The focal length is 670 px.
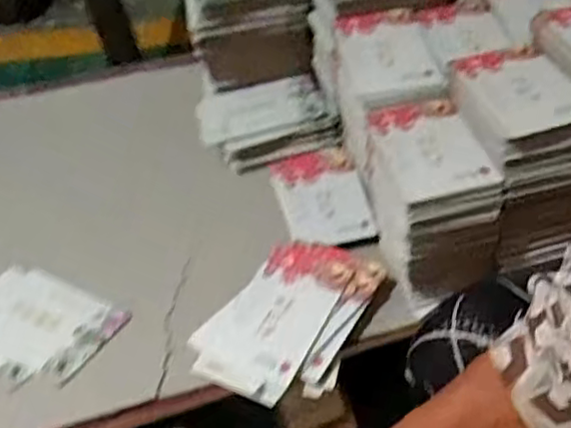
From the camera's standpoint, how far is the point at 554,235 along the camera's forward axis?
1.961 feet

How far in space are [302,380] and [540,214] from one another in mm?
260

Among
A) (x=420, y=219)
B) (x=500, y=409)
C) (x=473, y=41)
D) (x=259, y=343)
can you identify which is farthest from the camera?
(x=473, y=41)

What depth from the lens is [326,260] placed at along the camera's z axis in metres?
0.674

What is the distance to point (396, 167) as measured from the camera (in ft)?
1.957

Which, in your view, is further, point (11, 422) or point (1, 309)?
point (1, 309)

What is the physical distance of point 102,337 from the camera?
698 mm

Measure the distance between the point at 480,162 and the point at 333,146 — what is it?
0.292 meters

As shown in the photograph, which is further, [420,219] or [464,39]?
[464,39]

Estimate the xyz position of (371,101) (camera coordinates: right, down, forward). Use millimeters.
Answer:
(86, -111, 654)

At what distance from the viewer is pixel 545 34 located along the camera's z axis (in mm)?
574

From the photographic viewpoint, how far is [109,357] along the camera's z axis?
689 mm

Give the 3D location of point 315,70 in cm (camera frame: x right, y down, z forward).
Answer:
(4.1, -18.2, 85.4)

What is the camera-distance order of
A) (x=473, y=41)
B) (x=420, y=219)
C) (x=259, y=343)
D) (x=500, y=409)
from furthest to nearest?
1. (x=473, y=41)
2. (x=259, y=343)
3. (x=420, y=219)
4. (x=500, y=409)

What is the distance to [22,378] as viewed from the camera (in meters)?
0.676

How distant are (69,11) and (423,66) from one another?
1.044 metres

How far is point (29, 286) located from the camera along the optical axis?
29.91 inches

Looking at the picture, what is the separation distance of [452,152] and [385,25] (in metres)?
0.213

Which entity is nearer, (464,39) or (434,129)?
(434,129)

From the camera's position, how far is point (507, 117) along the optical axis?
0.564m

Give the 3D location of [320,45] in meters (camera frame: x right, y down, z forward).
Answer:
(0.045, -0.201, 0.799)

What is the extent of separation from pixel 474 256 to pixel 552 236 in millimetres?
82

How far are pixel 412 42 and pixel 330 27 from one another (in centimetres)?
9.5
